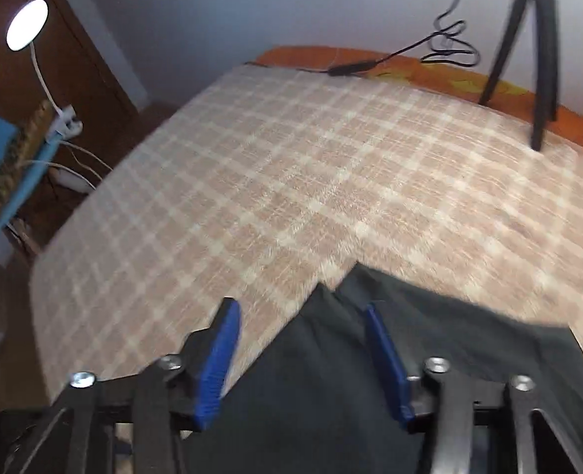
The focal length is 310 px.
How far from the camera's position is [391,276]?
195 mm

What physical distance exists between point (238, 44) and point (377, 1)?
39.7cm

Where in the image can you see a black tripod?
(543, 45)

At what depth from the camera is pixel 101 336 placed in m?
0.248

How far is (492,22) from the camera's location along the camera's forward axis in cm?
21.1

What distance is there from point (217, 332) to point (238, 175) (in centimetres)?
24.2

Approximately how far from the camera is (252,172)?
30.7 centimetres

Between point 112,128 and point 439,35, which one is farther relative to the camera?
point 112,128

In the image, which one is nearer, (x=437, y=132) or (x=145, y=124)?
(x=437, y=132)

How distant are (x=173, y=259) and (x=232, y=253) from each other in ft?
0.210

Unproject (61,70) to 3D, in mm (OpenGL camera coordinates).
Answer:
(-1151, 799, -1009)

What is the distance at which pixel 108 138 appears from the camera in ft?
4.645

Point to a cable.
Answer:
(440,45)

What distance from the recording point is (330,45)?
0.434m

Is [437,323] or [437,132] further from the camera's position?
[437,132]

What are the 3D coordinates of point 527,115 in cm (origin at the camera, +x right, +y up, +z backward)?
(26.4, 13.3, -24.4)

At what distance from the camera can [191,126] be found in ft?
1.370

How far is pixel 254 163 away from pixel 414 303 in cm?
21.7

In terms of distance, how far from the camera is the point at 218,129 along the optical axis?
0.385 meters

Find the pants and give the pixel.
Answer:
(344, 401)
